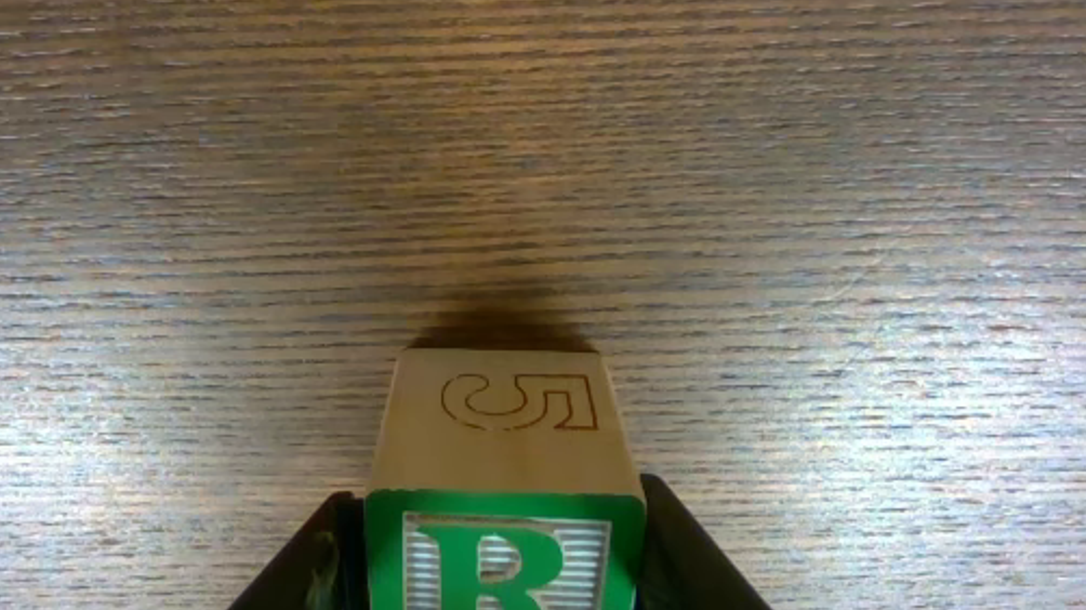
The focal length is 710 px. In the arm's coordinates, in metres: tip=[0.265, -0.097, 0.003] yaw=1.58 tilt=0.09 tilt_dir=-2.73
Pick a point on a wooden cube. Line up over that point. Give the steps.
Wooden cube: pixel (507, 496)
Spot straight below the gripper: (468, 531)
Offset right in the image ~ 0.004 m
Offset up in the image ~ 0.019 m
Image right, in the arm's axes = (cos(yaw), sin(yaw)) = (cos(1.58), sin(1.58)) = (-0.009, 1.000)
Image up, in the arm's axes = (-sin(yaw), cos(yaw)) = (-1.000, -0.009)
Move = offset right * image right + offset up * image up = 0.004 * (-0.009, 1.000) + 0.019 * (-1.000, -0.009) = (-0.019, 0.004) m
Target = tip + move = (0.265, -0.097) + (-0.019, 0.004) = (0.246, -0.093) m
Distance to move = sqrt((-0.019)**2 + 0.004**2) = 0.019 m
Lined up to begin with (within 0.02 m)? 0.019 < 0.02, so yes
